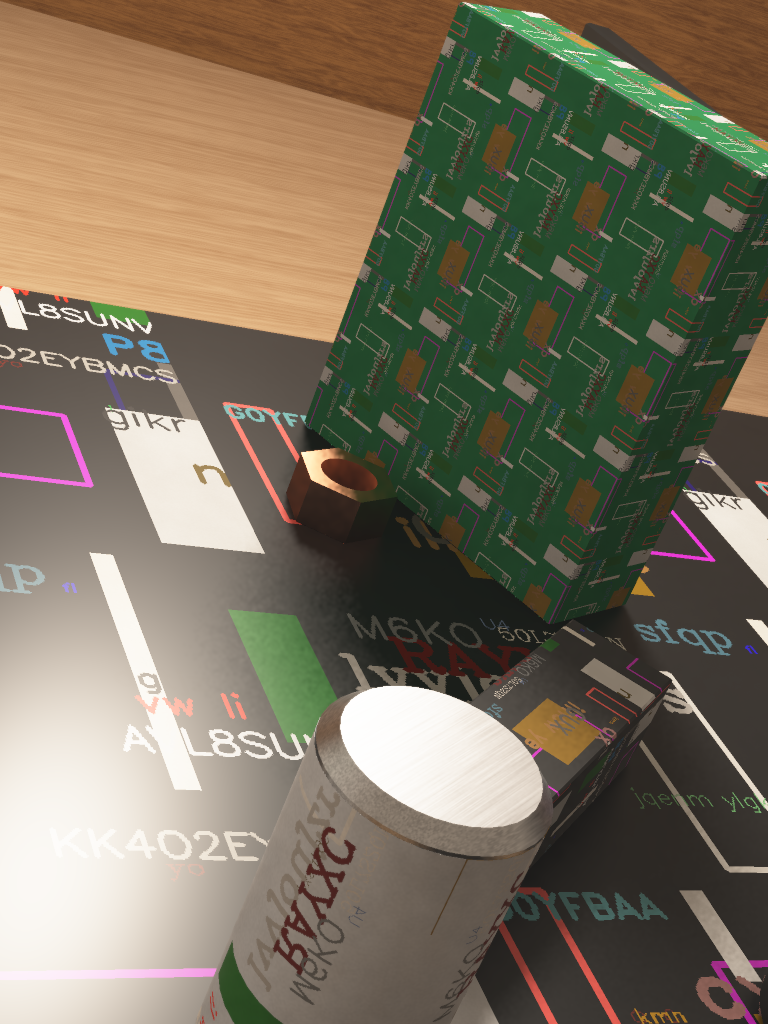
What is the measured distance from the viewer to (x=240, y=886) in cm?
50.9

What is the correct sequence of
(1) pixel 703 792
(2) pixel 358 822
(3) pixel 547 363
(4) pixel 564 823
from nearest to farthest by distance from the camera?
(2) pixel 358 822, (4) pixel 564 823, (1) pixel 703 792, (3) pixel 547 363

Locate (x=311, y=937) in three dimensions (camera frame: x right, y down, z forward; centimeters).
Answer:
(-1.5, 8.8, 35.7)

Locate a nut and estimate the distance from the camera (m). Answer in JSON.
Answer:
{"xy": [341, 495], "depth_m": 0.701}

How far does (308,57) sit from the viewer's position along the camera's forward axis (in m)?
3.62

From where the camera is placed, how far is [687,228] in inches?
25.31

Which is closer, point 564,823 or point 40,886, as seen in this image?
point 40,886

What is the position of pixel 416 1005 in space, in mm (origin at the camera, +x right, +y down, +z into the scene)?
(7, 103, 362)

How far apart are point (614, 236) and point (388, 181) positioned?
2685 millimetres

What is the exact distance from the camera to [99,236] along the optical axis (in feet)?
8.41

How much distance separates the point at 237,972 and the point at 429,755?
0.07 meters

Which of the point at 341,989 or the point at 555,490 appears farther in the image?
the point at 555,490

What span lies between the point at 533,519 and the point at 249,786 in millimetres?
206

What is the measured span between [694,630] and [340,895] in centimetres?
42.7

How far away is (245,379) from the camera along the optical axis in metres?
0.81

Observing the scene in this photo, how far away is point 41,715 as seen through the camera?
1.790ft

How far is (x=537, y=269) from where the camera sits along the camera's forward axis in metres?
0.69

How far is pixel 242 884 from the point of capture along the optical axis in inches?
20.10
